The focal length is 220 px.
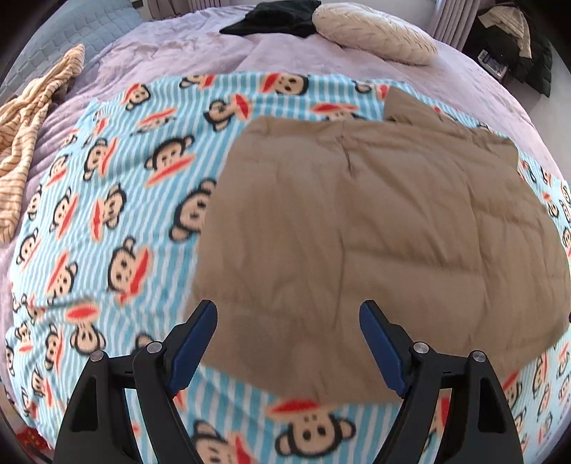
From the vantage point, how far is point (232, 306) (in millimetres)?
161

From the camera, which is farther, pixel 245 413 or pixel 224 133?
pixel 224 133

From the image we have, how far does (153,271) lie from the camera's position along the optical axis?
0.633 ft

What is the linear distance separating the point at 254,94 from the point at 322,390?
0.37m

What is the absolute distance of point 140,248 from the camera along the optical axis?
202 mm

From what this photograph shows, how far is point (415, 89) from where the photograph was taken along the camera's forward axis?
0.30 m

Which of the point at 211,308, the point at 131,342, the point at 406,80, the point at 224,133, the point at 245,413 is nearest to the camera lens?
the point at 211,308

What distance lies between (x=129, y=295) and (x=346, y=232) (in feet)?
0.73

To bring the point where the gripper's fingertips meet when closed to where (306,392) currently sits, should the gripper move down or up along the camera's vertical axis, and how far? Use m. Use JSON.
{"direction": "down", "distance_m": 0.077}

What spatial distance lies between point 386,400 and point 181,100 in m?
0.46

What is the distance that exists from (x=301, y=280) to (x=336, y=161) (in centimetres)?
10.8

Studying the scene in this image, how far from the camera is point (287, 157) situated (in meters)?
0.19

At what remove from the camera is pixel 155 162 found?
246 millimetres

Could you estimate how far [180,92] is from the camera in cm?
26.9

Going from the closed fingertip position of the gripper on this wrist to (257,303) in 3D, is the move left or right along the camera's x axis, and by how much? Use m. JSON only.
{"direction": "left", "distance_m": 0.023}

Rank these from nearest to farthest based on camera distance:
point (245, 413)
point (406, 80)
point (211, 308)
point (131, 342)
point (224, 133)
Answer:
1. point (211, 308)
2. point (245, 413)
3. point (131, 342)
4. point (224, 133)
5. point (406, 80)

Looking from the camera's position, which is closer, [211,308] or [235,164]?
[211,308]

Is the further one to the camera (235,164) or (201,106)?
(201,106)

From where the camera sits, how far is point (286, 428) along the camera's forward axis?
145 mm

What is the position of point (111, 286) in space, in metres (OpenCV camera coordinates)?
(-0.199, 0.048, 0.187)

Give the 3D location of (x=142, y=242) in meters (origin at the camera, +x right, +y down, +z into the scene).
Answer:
(-0.160, -0.002, 0.204)

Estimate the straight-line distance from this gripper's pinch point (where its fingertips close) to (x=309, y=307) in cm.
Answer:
3.7

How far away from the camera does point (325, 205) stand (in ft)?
0.56

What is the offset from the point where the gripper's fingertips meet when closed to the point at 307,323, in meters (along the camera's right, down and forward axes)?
(0.015, 0.025, 0.027)

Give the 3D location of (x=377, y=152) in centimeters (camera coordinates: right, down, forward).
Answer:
(8.6, -8.7, 18.4)

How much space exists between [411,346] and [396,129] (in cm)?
21.8

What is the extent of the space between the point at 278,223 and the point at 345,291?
73 millimetres
